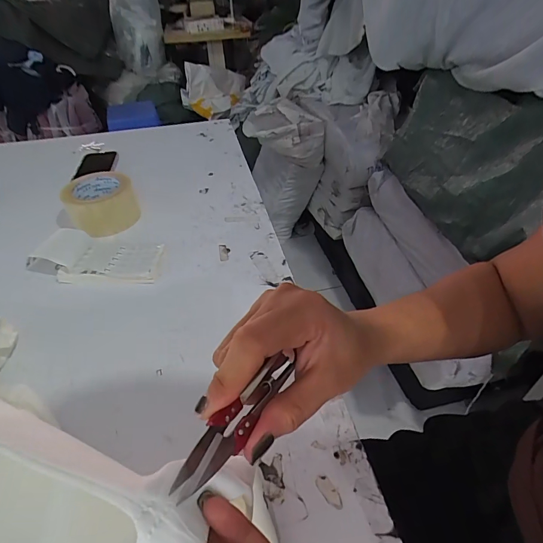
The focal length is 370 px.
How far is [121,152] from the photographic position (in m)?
0.834

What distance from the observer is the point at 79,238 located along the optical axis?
0.555m

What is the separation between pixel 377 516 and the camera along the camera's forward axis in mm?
309

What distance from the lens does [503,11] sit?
78.0 cm

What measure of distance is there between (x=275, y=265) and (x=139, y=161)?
46.9cm

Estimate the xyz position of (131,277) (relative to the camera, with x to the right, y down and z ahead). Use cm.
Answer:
(-19.7, 0.9, 52.2)

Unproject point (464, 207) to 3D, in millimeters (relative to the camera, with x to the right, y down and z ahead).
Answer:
(488, -161, 939)

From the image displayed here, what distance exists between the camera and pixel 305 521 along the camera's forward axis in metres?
0.307

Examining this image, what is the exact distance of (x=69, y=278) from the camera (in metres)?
0.527

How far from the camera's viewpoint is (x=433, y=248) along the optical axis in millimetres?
1135

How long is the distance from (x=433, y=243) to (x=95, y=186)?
950 millimetres

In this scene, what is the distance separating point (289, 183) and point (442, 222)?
790mm

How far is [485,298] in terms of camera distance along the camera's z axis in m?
0.322

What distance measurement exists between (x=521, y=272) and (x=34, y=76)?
6.824ft

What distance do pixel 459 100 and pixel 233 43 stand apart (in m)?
1.704

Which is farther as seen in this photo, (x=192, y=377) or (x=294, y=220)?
(x=294, y=220)

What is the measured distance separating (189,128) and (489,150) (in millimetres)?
731

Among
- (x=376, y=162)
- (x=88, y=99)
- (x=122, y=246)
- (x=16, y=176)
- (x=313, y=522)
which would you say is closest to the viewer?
(x=313, y=522)

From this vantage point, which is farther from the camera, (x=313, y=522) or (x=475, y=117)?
(x=475, y=117)

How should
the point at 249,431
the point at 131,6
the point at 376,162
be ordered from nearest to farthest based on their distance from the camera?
the point at 249,431 < the point at 376,162 < the point at 131,6

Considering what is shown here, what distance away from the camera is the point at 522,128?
803 mm

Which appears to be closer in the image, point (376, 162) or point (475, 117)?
point (475, 117)

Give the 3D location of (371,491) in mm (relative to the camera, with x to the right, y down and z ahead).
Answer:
(87, 192, 324)
